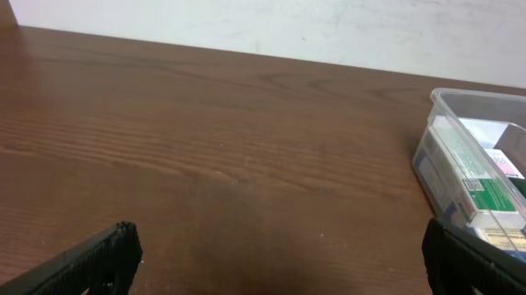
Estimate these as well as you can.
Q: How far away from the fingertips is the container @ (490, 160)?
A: I'd put it at 27.5 cm.
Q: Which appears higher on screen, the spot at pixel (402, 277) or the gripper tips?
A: In the 2D image, the gripper tips appear higher than the spot at pixel (402, 277).
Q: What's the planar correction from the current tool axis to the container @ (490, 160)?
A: Go 20.4 cm right and 7.7 cm down.
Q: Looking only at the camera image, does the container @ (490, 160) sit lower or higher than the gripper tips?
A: The container @ (490, 160) is higher in the camera image.
